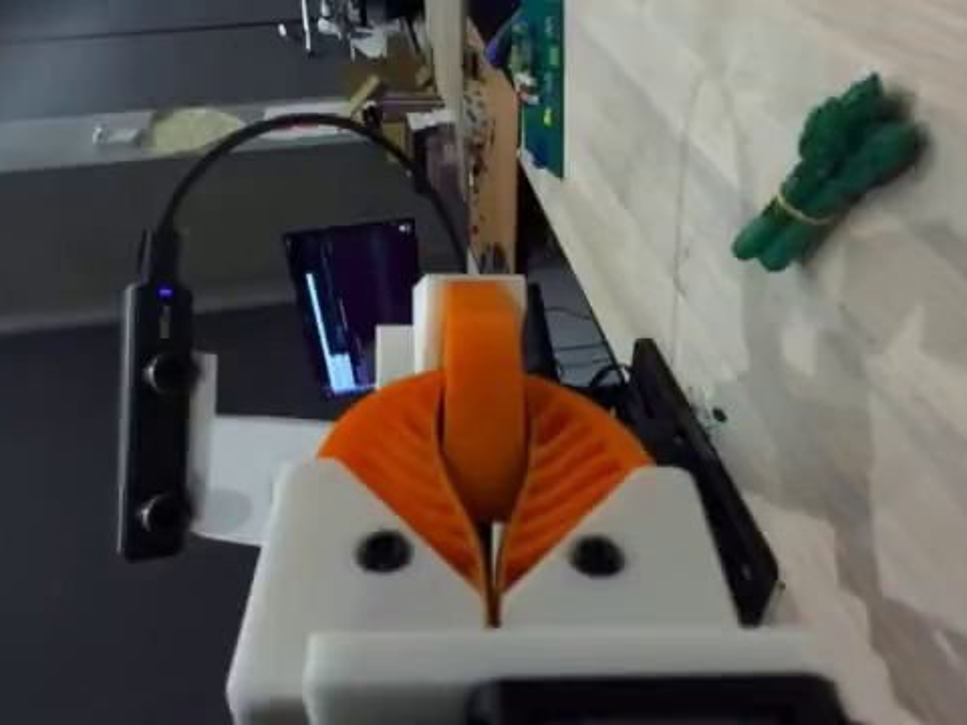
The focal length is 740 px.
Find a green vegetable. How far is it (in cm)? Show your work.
Position in the image: (826, 170)
Edge pixels: (732, 252), (902, 102)
Size in pixels = sqrt((902 - 732)^2 + (252 - 102)^2) = 227 px
True size: about 8.9 cm
Depth = focal length * true size / size in pixels = 740 * 8.9 / 227 = 29.0 cm
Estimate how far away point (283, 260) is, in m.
3.830
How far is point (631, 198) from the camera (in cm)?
53.5
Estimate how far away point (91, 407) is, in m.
3.090
